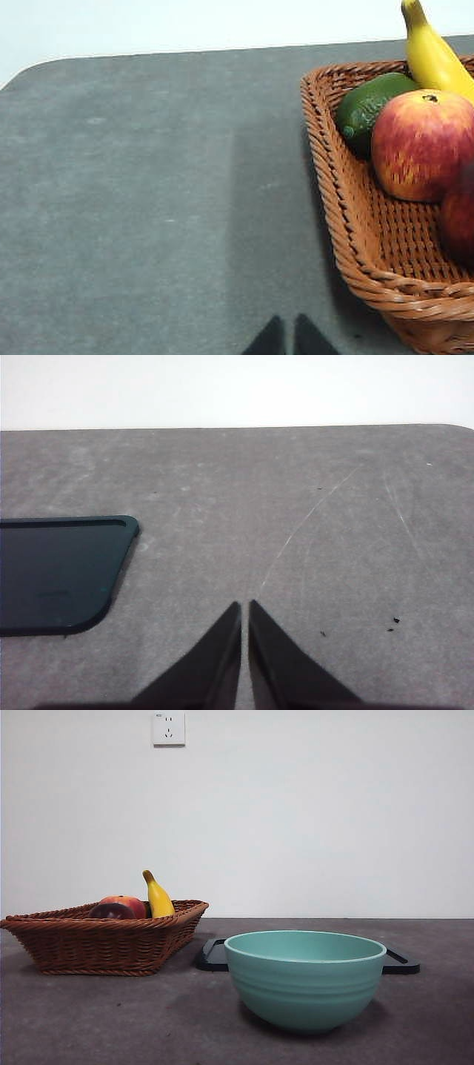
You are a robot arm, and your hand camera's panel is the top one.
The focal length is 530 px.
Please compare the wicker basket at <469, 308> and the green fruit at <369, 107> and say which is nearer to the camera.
the wicker basket
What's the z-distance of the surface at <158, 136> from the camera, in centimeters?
50 cm
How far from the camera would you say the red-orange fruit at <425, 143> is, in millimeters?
314 mm
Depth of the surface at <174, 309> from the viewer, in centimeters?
30 cm
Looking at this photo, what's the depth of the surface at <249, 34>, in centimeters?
71 cm
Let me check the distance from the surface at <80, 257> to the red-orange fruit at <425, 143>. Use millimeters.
226 mm
